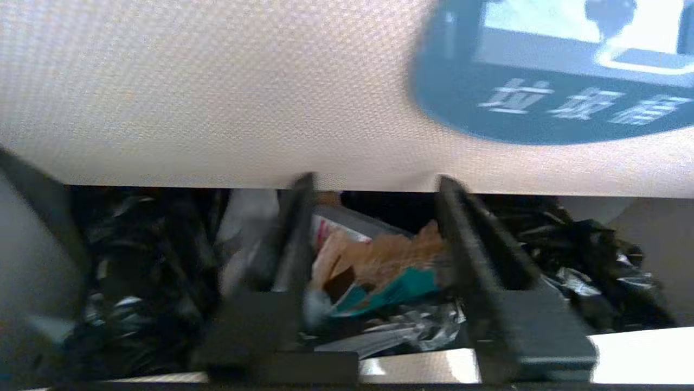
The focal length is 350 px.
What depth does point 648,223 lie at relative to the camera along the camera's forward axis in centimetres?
24.4

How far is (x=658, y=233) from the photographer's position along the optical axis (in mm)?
238

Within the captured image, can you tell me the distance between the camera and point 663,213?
23.5 centimetres

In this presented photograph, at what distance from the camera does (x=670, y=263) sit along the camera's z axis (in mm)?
231
